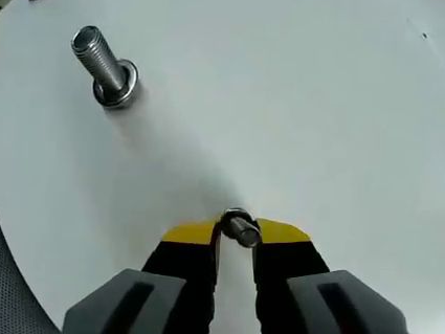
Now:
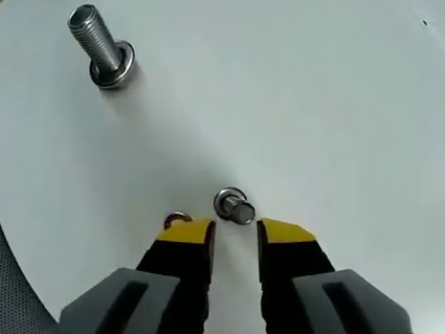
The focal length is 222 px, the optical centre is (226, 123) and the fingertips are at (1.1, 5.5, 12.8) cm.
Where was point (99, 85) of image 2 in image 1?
[104, 104]
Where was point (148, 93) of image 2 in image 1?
[151, 110]
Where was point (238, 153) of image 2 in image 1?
[239, 168]
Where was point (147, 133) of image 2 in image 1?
[150, 151]
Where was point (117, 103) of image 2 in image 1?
[122, 121]
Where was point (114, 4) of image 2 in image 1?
[115, 16]
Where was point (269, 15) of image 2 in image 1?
[270, 30]
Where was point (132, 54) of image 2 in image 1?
[135, 74]
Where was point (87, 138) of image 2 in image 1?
[91, 155]
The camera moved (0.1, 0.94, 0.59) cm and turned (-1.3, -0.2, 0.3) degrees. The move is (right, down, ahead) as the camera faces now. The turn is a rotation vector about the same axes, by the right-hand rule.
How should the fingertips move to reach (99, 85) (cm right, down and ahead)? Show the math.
Same point in image 1: (104, 104)
Lens distortion: too large to triangulate
Depth by eye ≈ 13.4 cm
Right of the camera ≈ -8.7 cm
Down from the camera ≈ -2.7 cm
Offset = (right, down, depth) − fingertips = (-8.7, -2.7, 13.4) − (1.1, 5.5, 12.8) = (-9.8, -8.2, 0.6) cm
Between the fingers? no
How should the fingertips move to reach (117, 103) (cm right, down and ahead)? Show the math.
Same point in image 1: (122, 121)
Lens distortion: too large to triangulate
Depth by eye ≈ 14.5 cm
Right of the camera ≈ -7.8 cm
Down from the camera ≈ -1.5 cm
Offset = (right, down, depth) − fingertips = (-7.8, -1.5, 14.5) − (1.1, 5.5, 12.8) = (-8.9, -7.0, 1.7) cm
Between the fingers? no
